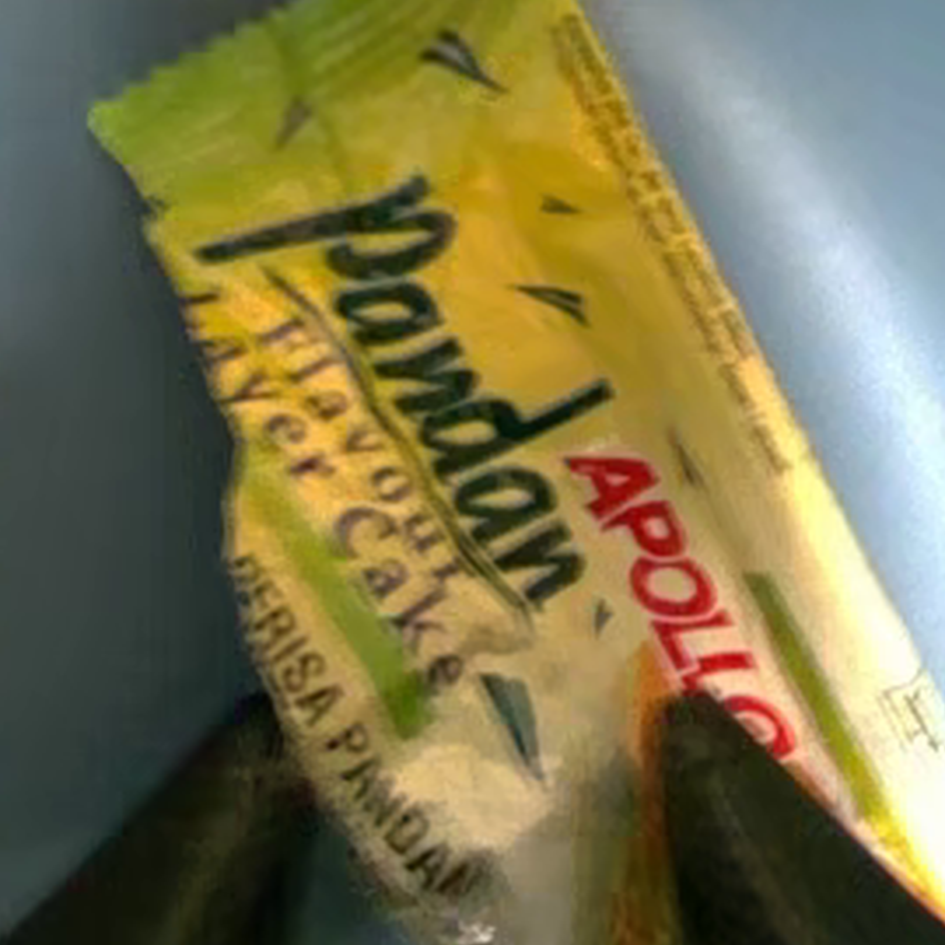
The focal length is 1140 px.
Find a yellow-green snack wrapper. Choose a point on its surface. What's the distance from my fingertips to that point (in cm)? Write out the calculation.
Where the fingertips would meet: at (456, 751), depth ≈ 9.5 cm
Yellow-green snack wrapper: at (540, 540), depth ≈ 8.3 cm
Ahead = object depth - fingertip depth = 8.3 - 9.5 = -1.2 cm
Right of the fingertips ≈ 0.6 cm
Down from the fingertips ≈ -2.0 cm
Total distance = √(ahead² + right² + down²) = √((-1.2)² + 0.6² + (-2.0)²) = 2.4 cm
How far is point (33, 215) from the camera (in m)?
0.10
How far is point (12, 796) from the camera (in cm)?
9.8
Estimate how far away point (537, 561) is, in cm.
8.3
